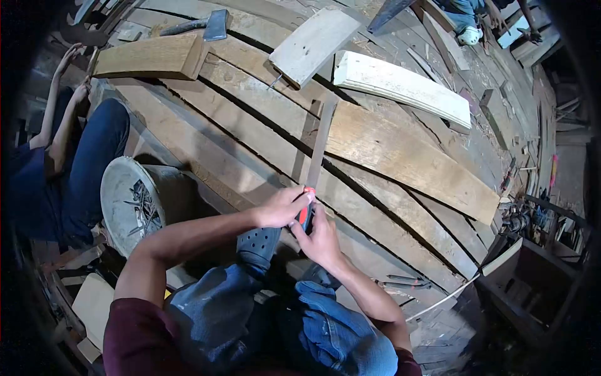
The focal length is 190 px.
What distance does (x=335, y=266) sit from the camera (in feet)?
1.106

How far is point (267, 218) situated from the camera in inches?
13.33

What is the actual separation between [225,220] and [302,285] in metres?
0.304

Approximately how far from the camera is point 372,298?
1.048 feet

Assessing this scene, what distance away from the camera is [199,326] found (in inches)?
5.77

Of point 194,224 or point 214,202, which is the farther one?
point 214,202

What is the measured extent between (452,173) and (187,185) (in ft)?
2.357

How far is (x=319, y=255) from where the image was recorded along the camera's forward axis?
1.117 ft

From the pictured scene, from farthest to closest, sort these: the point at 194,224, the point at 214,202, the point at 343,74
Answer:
1. the point at 214,202
2. the point at 343,74
3. the point at 194,224

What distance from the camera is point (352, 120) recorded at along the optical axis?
1.232 ft

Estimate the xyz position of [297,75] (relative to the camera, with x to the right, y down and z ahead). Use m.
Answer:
(-0.016, -0.236, 0.364)

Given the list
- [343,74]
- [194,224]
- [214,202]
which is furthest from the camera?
[214,202]

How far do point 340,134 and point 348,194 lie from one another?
0.167 meters

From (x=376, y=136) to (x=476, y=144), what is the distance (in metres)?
0.626

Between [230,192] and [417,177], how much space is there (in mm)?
536

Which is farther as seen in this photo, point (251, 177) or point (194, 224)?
point (251, 177)

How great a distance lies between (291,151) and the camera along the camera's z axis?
452mm

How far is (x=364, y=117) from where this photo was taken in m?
0.375

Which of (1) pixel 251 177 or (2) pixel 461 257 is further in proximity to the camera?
(2) pixel 461 257

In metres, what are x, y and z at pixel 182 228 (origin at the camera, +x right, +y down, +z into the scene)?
(-0.197, 0.067, 0.259)

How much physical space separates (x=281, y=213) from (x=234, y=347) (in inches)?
9.42

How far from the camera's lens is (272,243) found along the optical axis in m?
0.474

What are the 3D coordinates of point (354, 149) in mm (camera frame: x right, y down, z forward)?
(102, -75, 382)
